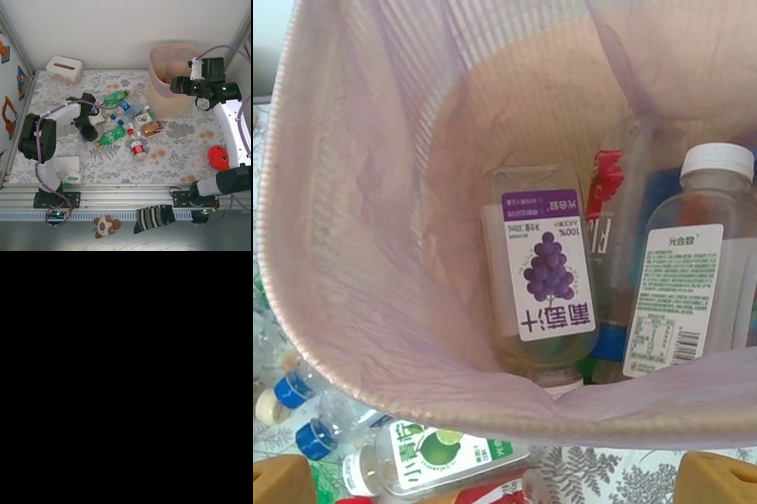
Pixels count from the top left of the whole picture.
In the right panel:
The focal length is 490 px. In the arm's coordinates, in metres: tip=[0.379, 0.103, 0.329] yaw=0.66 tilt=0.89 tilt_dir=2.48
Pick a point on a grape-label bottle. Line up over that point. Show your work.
Grape-label bottle: pixel (547, 268)
Going straight down, the gripper lands at: (612, 497)
Gap right in the picture ≈ -0.019 m
Gap up in the picture ≈ 0.134 m
Picture right, in the arm's axes = (cos(yaw), sin(yaw)) = (cos(0.66), sin(0.66)) = (0.790, 0.613)
Picture up, in the arm's axes = (-sin(yaw), cos(yaw)) = (-0.613, 0.790)
Move = gap right × picture right + gap up × picture up = -0.019 × (0.790, 0.613) + 0.134 × (-0.613, 0.790) = (-0.097, 0.094) m
Target = tip + move = (0.379, 0.103) + (-0.097, 0.094) = (0.282, 0.197) m
Distance to move = √((-0.097)² + 0.094²) = 0.135 m
Lined up already (within 0.02 m)? 0.135 ≥ 0.02, so no
